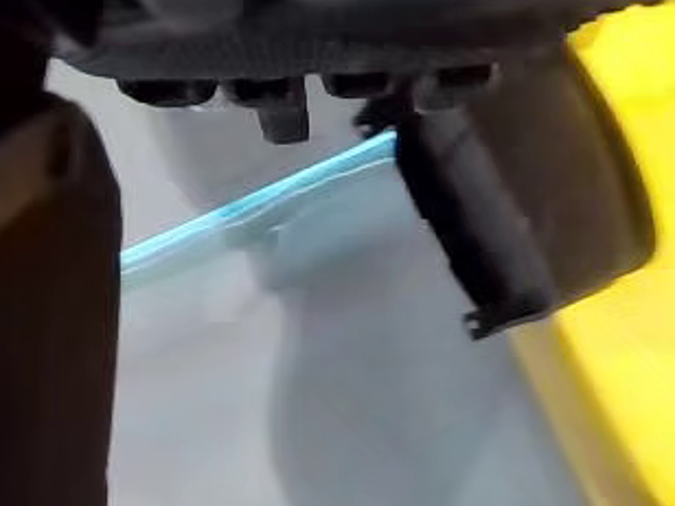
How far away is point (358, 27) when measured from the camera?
66mm

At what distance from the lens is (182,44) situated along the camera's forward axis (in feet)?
0.232

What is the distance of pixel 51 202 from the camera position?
0.057 meters

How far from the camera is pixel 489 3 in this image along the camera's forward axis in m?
0.062

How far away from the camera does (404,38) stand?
71mm

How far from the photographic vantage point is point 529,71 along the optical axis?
0.216m

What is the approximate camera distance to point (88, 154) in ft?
0.212

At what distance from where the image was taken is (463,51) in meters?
0.078
